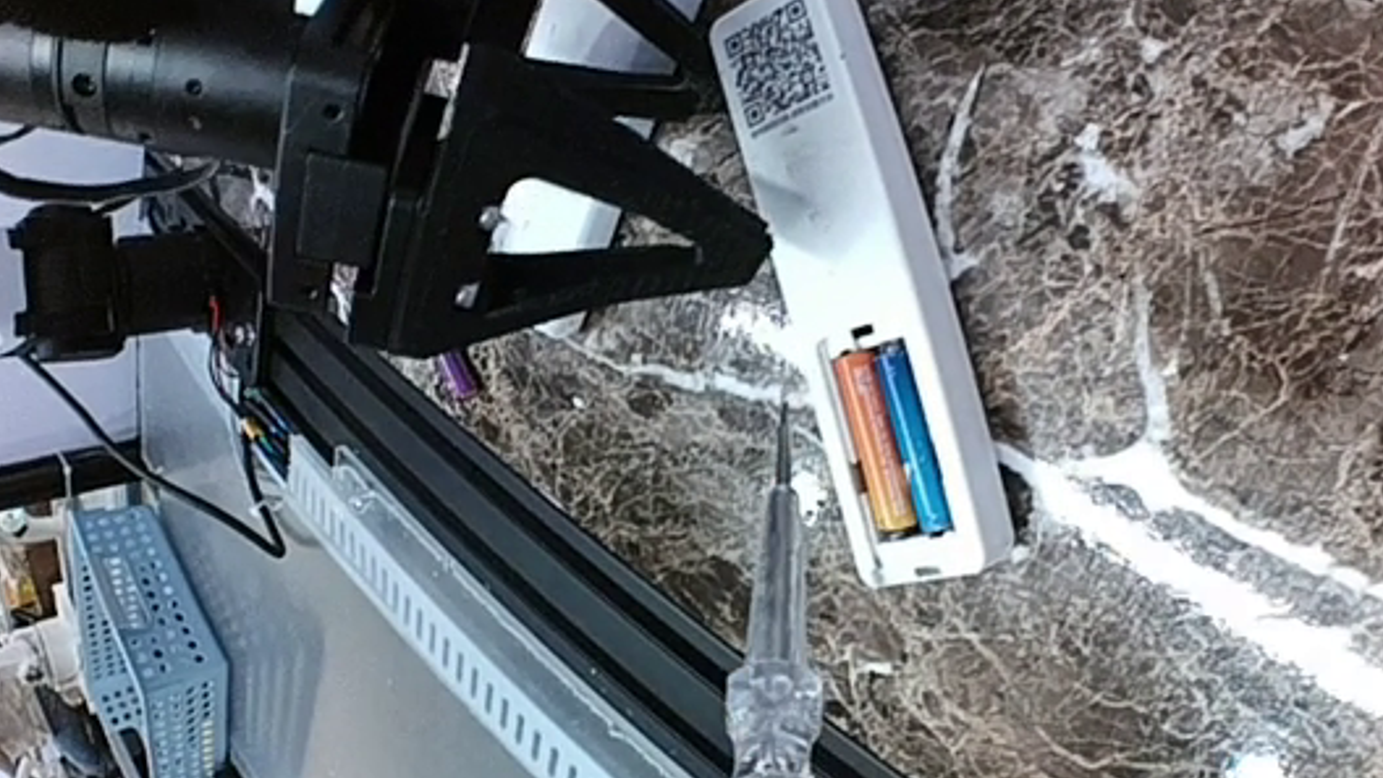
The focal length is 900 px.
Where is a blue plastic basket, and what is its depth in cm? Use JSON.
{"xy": [153, 666], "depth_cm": 56.5}
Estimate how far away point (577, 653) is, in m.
0.323
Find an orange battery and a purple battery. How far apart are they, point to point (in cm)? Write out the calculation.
Orange battery: pixel (857, 370), depth: about 20.7 cm
Purple battery: pixel (457, 383), depth: about 32.8 cm
Difference in the image plane: about 13.8 cm
Depth difference = 32.8 - 20.7 = 12.1 cm
Total distance = sqrt(difference in the image plane^2 + depth difference^2) = sqrt(13.8^2 + 12.1^2) = 18.4 cm
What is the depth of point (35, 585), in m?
2.611
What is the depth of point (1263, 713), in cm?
17.8
